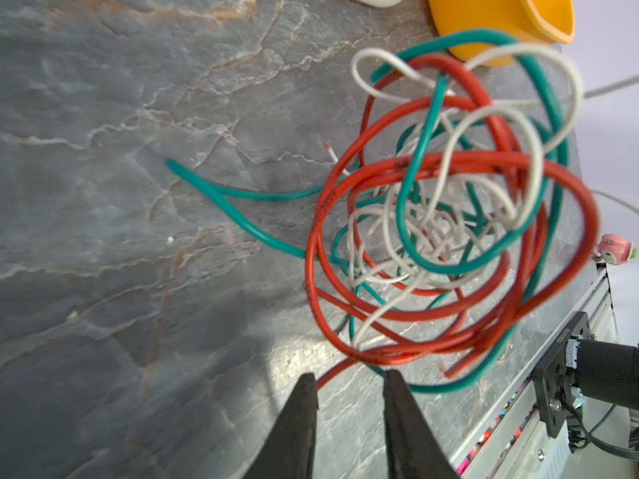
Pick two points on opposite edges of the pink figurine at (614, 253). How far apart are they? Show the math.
Real span ≈ 4.2 cm
Edge pixels: (613, 264), (617, 235)
Apparent span = sqrt((617 - 613)^2 + (264 - 235)^2) = 29 px
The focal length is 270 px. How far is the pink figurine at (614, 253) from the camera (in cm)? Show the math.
Distance = focal length * real span / apparent span = 270 * 4.2 / 29 = 39.1 cm
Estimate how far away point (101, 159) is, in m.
0.092
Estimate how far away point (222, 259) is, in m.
0.112
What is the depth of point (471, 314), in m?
0.222
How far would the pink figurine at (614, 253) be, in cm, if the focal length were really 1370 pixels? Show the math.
Distance = focal length * real span / apparent span = 1370 * 4.2 / 29 = 198.4 cm
